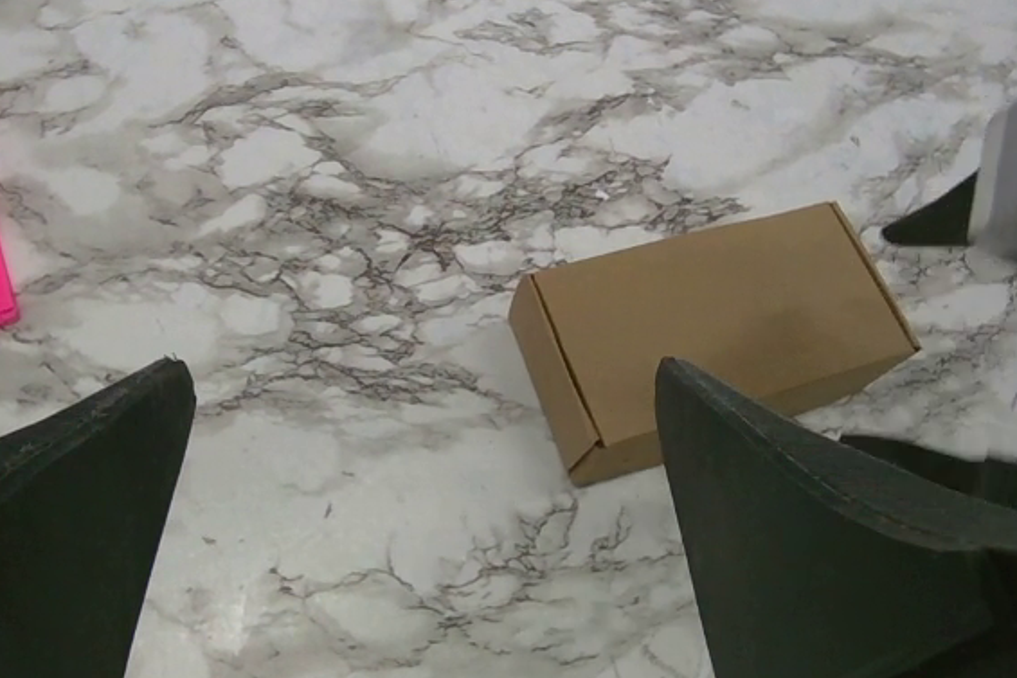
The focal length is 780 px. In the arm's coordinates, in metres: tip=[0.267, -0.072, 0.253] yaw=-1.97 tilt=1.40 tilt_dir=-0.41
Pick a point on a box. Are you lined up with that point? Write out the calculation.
Box: pixel (756, 299)
Spot straight below the gripper: (393, 580)
Error right in the picture ≈ 0.172 m
Error up in the picture ≈ 0.123 m
Picture right, in the arm's axes = (cos(yaw), sin(yaw)) = (cos(-1.97), sin(-1.97)) = (-0.389, -0.921)
Picture up, in the arm's axes = (-sin(yaw), cos(yaw)) = (0.921, -0.389)
Move = error right × picture right + error up × picture up = 0.172 × (-0.389, -0.921) + 0.123 × (0.921, -0.389) = (0.046, -0.206) m
New position = tip + move = (0.267, -0.072) + (0.046, -0.206) = (0.313, -0.278) m
Distance to move = √(0.046² + (-0.206)²) = 0.211 m
Lined up (within 0.02 m)? 0.211 ≥ 0.02, so no
